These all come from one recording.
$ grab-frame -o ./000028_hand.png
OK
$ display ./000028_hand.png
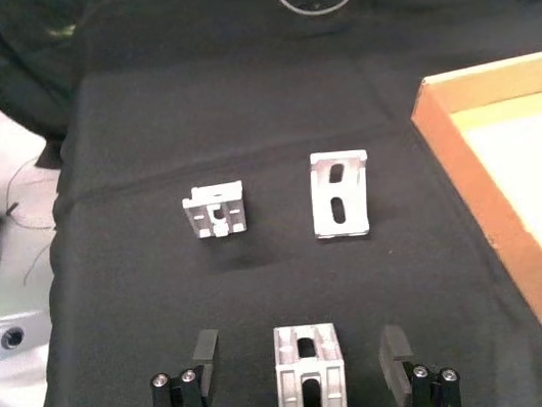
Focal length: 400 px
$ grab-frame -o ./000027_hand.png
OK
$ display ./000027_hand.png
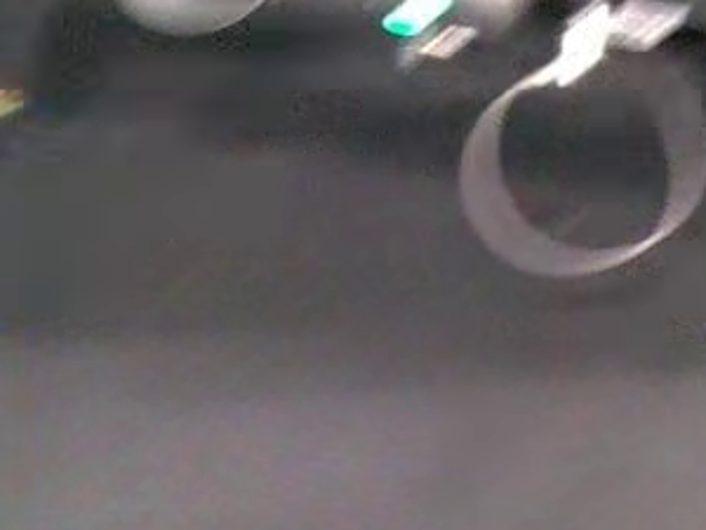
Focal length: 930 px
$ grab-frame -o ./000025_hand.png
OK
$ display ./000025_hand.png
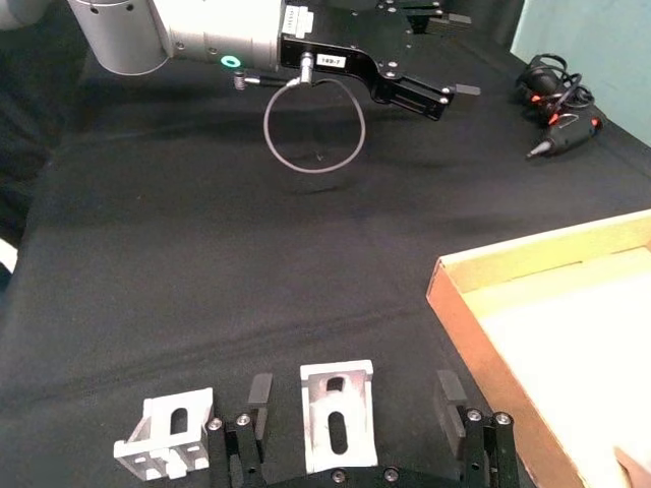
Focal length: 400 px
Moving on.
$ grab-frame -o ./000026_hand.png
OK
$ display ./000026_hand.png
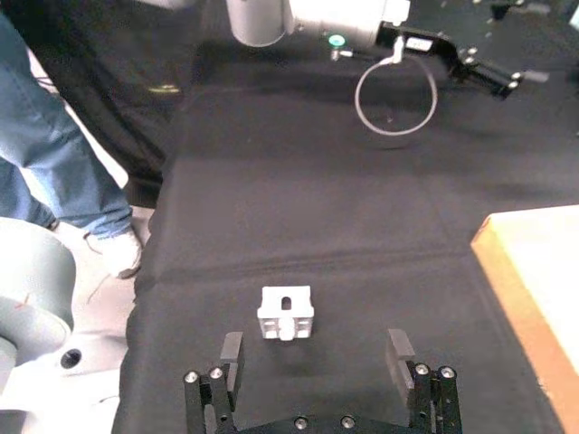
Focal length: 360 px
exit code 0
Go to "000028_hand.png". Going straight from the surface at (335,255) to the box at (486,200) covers 101 mm.
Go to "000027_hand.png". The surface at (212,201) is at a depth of 398 mm.
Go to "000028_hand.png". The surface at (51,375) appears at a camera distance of 230 mm.
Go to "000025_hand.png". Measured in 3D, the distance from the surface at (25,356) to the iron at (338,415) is 184 mm.
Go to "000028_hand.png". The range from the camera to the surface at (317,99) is 339 mm.
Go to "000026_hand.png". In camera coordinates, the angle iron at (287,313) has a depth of 226 mm.
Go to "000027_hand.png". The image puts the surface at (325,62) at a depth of 475 mm.
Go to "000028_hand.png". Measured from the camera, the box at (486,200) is 253 mm away.
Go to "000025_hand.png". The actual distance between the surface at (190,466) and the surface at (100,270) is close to 155 mm.
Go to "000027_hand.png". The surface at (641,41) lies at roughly 305 mm from the camera.
